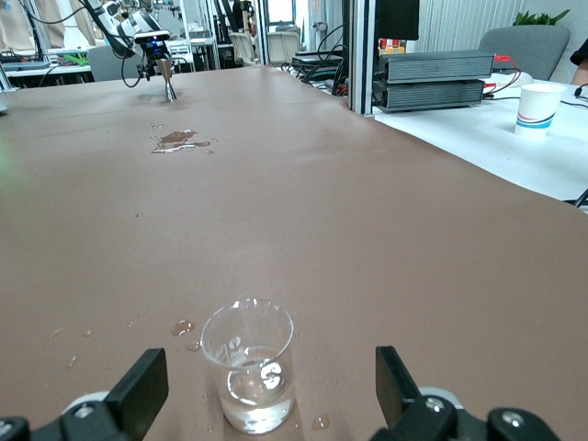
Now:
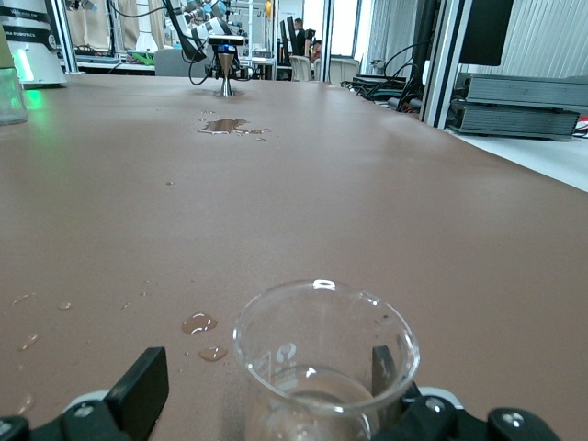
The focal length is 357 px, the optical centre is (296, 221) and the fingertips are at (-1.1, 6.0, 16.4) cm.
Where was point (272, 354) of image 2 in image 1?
[226, 345]
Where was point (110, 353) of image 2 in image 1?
[128, 358]
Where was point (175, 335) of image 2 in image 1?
[168, 338]
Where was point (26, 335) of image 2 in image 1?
[68, 358]
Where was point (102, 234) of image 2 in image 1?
[96, 272]
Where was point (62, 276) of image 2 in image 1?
[77, 311]
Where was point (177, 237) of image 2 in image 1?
[154, 264]
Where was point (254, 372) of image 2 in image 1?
[215, 359]
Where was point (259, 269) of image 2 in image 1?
[220, 280]
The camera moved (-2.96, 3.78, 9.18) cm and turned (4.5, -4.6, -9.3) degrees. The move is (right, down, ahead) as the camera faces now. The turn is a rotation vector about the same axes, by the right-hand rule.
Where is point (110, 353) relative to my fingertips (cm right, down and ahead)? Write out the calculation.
Same point in image 1: (128, 358)
Lens distortion: small
Corrected for the turn = (128, 358) rotated by (-4.5, 4.6, 9.3) degrees = (136, 358)
Disparity in x = 136 - 110 = 26 px
Pixels from centre = 136 - 296 = -160 px
Depth = (focal length * move right - pixels from centre * move ahead) / disparity = (357 * (-2.96) - (-160) * 9.18) / 26 = (-1056.72 - (-1468.8)) / 26 = 412.08 / 26 = 15.8 cm
Right of the camera = (x - centre x) * depth / focal length = (110 - 296) * 15.8 / 357 = -8.2 cm
Down from the camera = (y - centre y) * depth / focal length = (353 - 221) * 15.8 / 357 = 5.8 cm
Offset = (right, down, depth) - fingertips = (-8.2, 5.8, 15.8) - (-1.1, 6.0, 16.4) = (-7.1, -0.2, -0.6) cm
Between the fingers? no
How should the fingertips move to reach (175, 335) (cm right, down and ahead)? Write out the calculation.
Same point in image 1: (168, 338)
Lens distortion: small, but there's too little parallax to triangulate reliably
Depth ~ 17.8 cm
Right of the camera = (x - centre x) * depth / focal length = (175 - 296) * 17.8 / 357 = -6.0 cm
Down from the camera = (y - centre y) * depth / focal length = (335 - 221) * 17.8 / 357 = 5.7 cm
Offset = (right, down, depth) - fingertips = (-6.0, 5.7, 17.8) - (-1.1, 6.0, 16.4) = (-4.9, -0.3, 1.4) cm
Between the fingers? maybe
